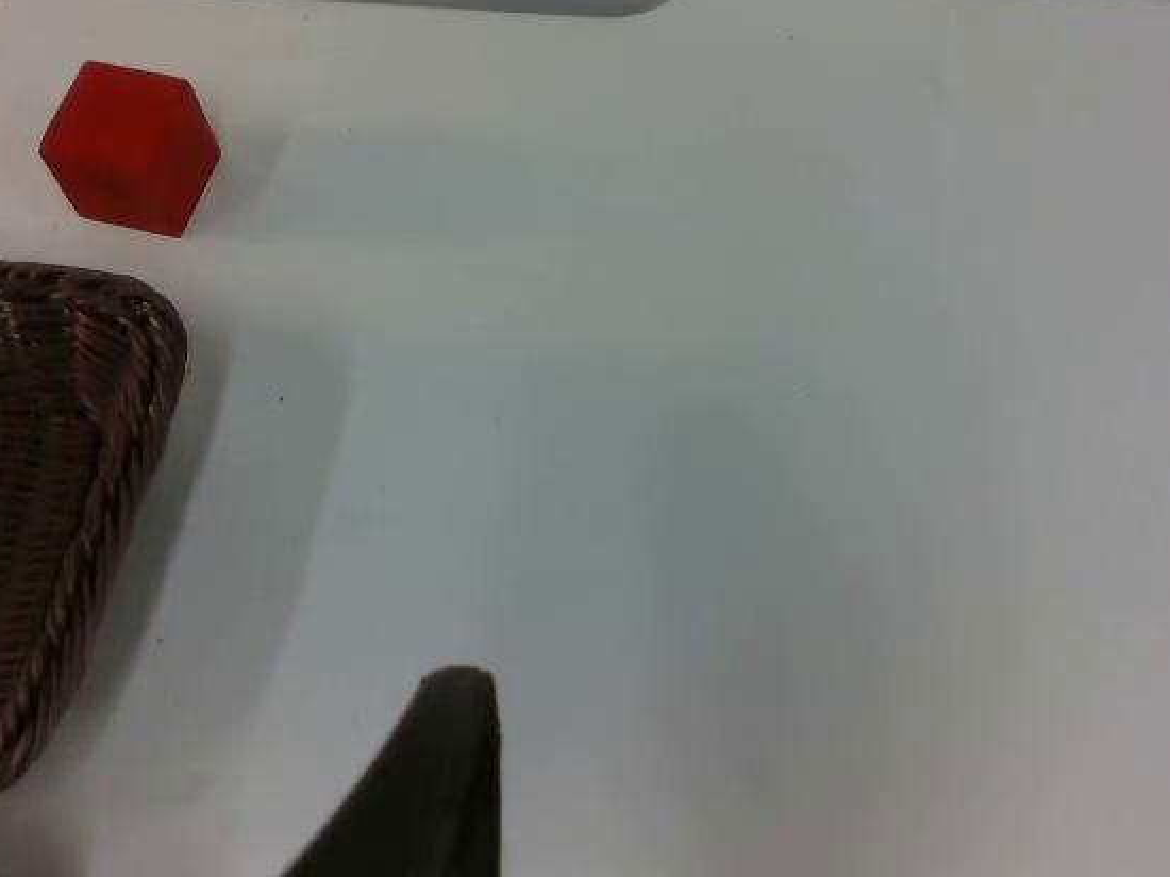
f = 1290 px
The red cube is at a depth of 529 millimeters.
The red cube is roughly 71 millimeters across.
